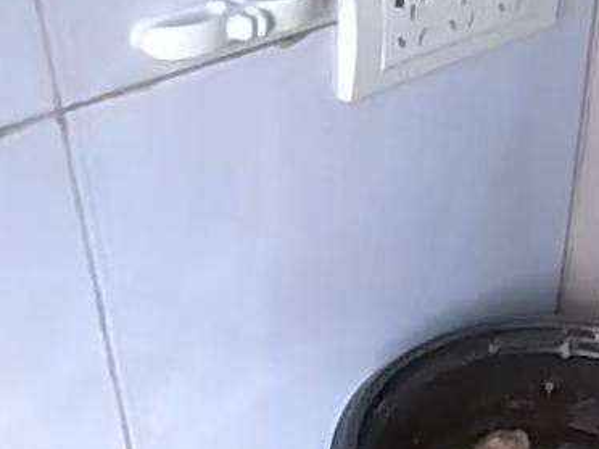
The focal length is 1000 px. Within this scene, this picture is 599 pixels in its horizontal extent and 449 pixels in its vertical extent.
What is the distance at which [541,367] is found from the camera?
0.640m

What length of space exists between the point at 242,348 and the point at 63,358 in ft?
0.379

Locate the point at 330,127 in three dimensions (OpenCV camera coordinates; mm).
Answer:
(16, -50, 519)

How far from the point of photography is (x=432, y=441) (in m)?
0.628

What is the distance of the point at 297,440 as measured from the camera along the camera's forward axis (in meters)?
0.624

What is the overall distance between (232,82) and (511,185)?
0.760 ft

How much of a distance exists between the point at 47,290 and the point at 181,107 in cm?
10.6

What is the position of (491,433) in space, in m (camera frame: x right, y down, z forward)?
(0.122, 0.133, 0.633)

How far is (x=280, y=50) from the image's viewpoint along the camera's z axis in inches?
19.13

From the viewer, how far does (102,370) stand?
498mm

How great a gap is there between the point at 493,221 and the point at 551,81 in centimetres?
9.2

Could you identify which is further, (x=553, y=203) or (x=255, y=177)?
(x=553, y=203)

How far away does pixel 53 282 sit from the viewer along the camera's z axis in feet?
1.514

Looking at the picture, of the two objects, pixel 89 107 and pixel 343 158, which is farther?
pixel 343 158

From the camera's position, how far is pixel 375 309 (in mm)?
607

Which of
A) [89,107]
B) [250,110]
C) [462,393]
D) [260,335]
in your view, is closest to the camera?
[89,107]

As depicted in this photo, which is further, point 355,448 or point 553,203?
point 553,203

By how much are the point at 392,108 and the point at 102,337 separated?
19.3 centimetres

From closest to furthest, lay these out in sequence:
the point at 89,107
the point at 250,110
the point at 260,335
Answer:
the point at 89,107
the point at 250,110
the point at 260,335

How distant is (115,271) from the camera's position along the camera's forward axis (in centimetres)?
48.1

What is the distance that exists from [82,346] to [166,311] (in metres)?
0.049

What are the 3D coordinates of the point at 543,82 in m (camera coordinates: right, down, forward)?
(0.146, -0.085, 0.610)

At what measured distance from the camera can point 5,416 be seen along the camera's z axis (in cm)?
48.0
